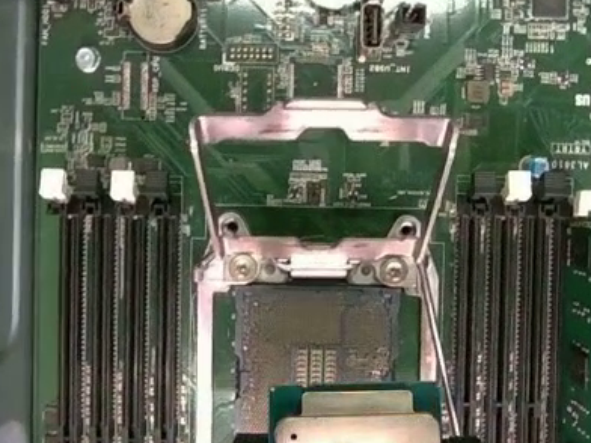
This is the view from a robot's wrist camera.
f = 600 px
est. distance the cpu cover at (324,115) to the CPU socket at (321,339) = 8.3 cm
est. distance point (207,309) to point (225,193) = 3.7 cm
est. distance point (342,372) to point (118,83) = 11.5 cm
